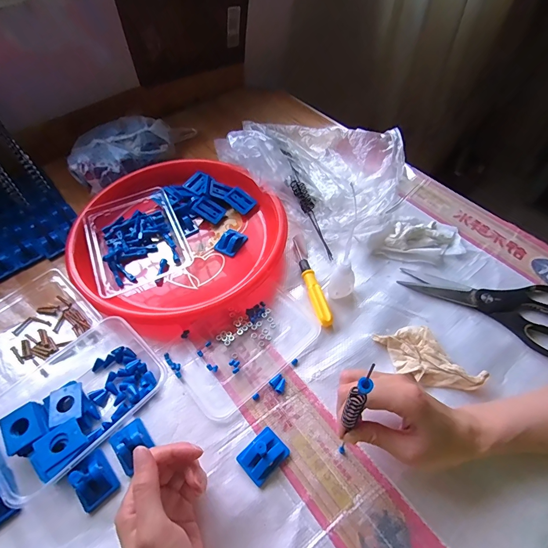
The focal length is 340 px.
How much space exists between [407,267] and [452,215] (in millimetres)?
141

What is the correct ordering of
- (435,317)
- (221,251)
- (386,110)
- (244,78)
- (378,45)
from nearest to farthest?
(435,317) → (221,251) → (244,78) → (378,45) → (386,110)

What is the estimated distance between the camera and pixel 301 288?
1.511ft

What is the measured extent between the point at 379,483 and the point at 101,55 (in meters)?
0.769

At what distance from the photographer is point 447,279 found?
18.13 inches

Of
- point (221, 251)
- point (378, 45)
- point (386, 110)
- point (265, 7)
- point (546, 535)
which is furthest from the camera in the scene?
point (386, 110)

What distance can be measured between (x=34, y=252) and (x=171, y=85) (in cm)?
43.6

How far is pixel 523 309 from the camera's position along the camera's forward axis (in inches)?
16.71

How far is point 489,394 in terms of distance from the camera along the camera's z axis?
0.376 meters

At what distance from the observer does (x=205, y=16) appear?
64.1 cm

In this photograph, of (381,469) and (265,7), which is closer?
(381,469)

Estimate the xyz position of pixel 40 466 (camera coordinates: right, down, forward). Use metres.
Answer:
(-0.220, 0.182, 0.322)

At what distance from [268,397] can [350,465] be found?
0.341 feet

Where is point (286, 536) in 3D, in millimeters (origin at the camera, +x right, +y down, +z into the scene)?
(11, 232, 302)

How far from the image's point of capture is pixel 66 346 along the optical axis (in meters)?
0.420

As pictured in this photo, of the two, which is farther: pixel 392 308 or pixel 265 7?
pixel 265 7

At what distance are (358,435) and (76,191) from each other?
0.600 m

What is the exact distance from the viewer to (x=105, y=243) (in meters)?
0.508

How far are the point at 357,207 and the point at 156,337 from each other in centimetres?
32.4

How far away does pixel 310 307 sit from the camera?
440 mm

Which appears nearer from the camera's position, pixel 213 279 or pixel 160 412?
pixel 160 412

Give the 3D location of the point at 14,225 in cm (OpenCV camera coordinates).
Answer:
(-39.5, -7.4, 52.0)

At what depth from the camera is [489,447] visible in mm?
308
